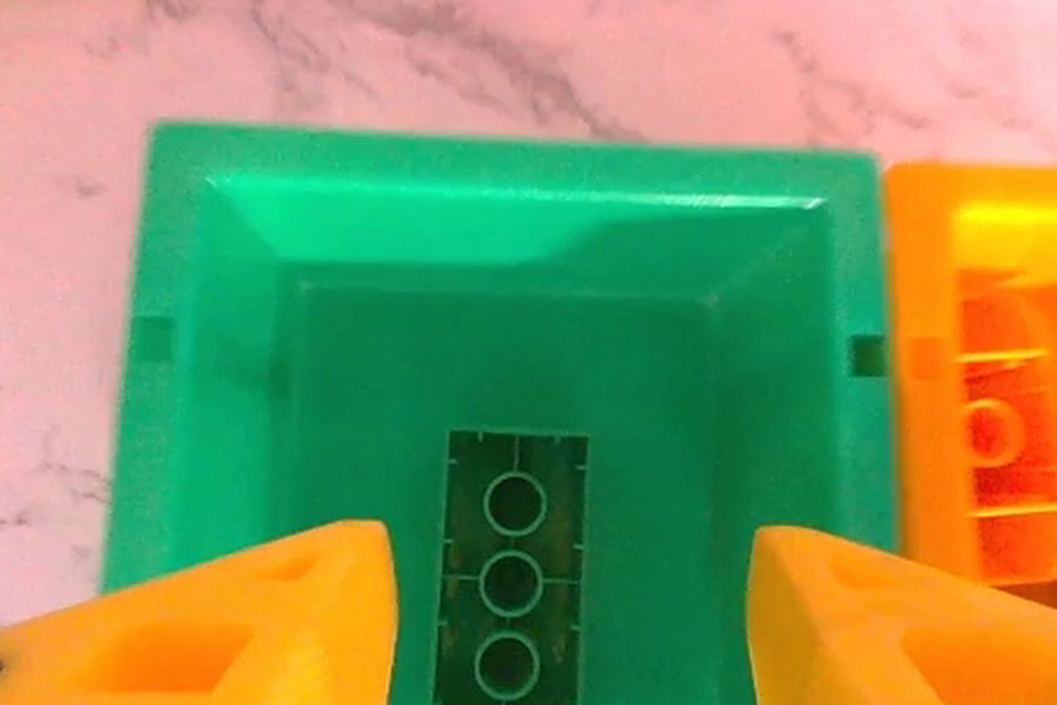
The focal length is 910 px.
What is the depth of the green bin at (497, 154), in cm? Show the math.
Physical span ≈ 11.9 cm
Edge pixels: (111, 479), (895, 513)
Span in the image = √((895 - 111)² + (513 - 479)²) = 785 px
Distance from the camera = focal length × physical span / span in the image = 910 × 11.9 / 785 = 13.8 cm
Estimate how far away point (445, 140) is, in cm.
14.7
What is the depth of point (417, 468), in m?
0.210
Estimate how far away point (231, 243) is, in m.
0.158
